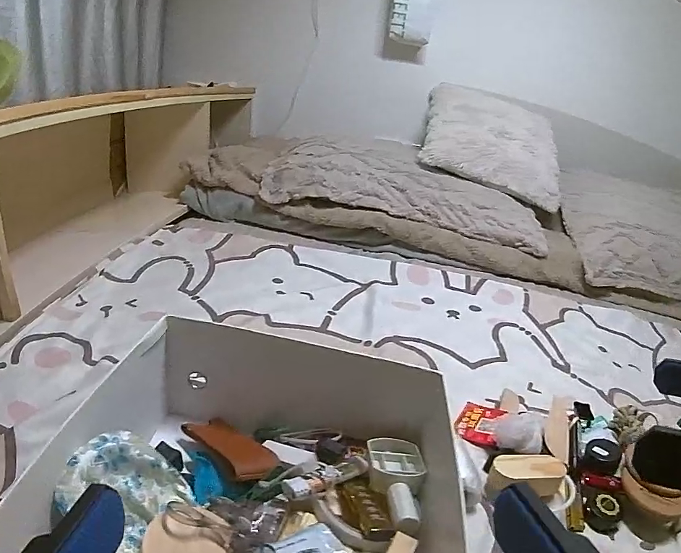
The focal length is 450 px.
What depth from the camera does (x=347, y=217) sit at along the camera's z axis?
3.132ft

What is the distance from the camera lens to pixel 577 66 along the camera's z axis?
1.14 m

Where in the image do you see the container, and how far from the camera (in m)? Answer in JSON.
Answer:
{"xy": [444, 444], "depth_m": 0.311}

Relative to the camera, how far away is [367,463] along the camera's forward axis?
347 millimetres

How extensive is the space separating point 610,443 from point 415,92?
1129 mm

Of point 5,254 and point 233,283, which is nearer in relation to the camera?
point 5,254

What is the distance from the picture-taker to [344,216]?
955 millimetres

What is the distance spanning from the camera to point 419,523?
0.29 m

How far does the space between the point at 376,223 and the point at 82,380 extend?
683 mm

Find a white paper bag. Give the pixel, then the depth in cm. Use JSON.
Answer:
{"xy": [409, 11], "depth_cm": 107.9}

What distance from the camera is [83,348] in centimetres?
47.7

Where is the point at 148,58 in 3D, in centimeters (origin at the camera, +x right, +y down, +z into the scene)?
(-57.1, -71.3, 118.5)

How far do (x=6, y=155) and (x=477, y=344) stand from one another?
36.27 inches

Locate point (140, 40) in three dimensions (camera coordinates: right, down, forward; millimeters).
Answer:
(-575, -753, 1119)

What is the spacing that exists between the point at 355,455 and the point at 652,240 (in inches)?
39.97

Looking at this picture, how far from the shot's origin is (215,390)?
406mm

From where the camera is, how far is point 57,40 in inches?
30.54

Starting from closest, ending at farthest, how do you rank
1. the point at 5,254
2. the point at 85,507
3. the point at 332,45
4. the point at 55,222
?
the point at 85,507 < the point at 5,254 < the point at 55,222 < the point at 332,45

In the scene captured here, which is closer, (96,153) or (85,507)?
(85,507)
